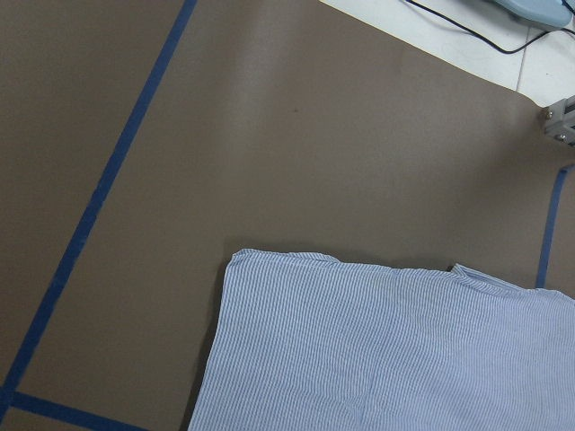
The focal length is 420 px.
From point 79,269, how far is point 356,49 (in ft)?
1.01

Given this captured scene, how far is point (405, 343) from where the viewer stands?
353 mm

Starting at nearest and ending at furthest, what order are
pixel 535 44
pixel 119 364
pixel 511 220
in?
pixel 119 364, pixel 511 220, pixel 535 44

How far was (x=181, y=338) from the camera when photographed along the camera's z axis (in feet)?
1.03

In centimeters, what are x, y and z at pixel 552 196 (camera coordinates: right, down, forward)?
(26.8, -2.2, 42.1)

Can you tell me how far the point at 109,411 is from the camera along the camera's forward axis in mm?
295

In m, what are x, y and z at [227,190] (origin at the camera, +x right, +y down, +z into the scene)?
(-0.050, -0.022, 0.344)

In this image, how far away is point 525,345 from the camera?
0.38 meters

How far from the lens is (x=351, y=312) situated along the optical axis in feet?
1.14

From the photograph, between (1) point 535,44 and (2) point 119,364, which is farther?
(1) point 535,44

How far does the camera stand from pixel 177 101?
348 mm

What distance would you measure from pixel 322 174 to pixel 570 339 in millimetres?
284

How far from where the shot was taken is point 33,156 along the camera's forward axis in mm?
314

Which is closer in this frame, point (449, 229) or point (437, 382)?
point (437, 382)

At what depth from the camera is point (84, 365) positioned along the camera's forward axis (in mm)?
296

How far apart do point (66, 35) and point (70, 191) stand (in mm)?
130

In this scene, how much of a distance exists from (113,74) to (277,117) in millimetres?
138

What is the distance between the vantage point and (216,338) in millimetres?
320

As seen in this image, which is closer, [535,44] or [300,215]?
[300,215]

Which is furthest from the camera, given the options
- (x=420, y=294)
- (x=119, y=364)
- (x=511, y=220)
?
(x=511, y=220)

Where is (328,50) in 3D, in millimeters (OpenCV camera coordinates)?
(38, -157, 392)

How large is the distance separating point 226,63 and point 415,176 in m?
0.20

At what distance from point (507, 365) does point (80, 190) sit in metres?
0.39
